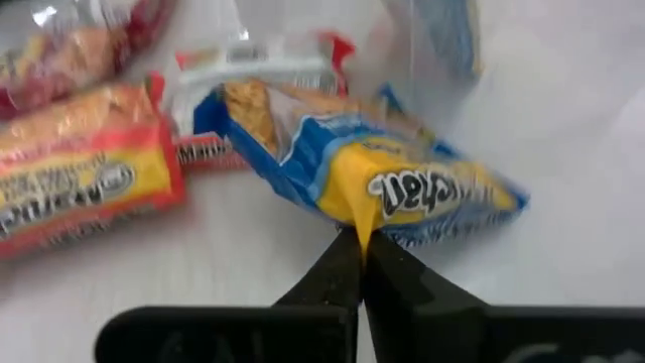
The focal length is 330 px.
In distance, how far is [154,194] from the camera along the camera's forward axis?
18.4 centimetres

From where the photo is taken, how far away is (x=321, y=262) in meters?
0.077

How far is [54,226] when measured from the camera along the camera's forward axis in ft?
0.565

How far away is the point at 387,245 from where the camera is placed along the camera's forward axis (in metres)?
0.088

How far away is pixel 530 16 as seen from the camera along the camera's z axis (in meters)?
0.289

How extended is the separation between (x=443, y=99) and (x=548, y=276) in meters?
0.136

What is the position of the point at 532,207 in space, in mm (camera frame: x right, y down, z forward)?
(115, 14, 179)

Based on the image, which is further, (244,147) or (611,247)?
(611,247)

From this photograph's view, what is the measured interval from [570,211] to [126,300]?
24.5 cm

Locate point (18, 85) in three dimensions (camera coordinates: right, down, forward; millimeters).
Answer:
(-223, -71, 235)

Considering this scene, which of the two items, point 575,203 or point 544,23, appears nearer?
point 575,203

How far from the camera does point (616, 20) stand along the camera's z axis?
10.61 inches

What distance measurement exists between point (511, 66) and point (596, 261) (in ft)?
0.529

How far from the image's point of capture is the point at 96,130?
20.5 centimetres

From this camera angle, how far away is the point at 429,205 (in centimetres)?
11.4

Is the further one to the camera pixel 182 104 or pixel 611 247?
pixel 182 104

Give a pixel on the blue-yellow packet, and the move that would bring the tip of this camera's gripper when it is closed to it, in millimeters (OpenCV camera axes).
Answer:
(404, 192), offset (15, -15, -5)

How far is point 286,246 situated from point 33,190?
0.145 m
